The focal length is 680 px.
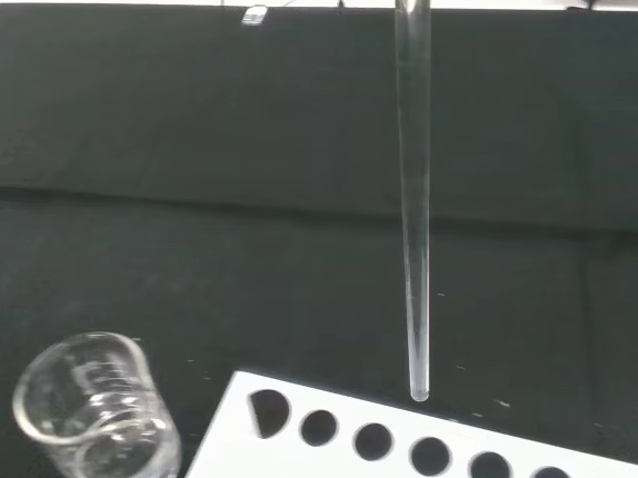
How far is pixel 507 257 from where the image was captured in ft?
1.743

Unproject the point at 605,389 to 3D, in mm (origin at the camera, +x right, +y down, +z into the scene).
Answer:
(188, 99, 451)

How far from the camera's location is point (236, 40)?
2.530ft

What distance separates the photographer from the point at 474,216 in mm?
564

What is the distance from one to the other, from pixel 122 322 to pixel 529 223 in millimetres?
329

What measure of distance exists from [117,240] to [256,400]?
0.253 m

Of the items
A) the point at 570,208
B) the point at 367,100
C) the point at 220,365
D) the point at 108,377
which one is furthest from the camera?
the point at 367,100

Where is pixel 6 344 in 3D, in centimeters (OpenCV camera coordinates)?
(-23.2, 7.8, 50.4)

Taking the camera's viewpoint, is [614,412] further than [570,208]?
No

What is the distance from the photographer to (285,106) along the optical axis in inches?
26.88

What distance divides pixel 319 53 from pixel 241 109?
0.122 m

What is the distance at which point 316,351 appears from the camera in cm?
48.4

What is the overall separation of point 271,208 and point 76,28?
1.316 ft

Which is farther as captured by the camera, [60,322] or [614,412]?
[60,322]

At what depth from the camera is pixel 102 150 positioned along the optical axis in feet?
2.137

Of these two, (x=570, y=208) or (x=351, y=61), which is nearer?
(x=570, y=208)

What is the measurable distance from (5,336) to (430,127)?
408mm

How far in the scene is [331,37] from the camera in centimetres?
76.4

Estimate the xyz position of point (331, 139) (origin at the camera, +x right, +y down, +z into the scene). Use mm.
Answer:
(12, -94, 642)

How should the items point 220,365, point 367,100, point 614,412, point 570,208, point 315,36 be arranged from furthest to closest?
point 315,36 → point 367,100 → point 570,208 → point 220,365 → point 614,412

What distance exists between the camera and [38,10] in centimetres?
84.5

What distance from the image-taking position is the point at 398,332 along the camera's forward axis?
0.490m

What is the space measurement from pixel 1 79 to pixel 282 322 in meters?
0.465
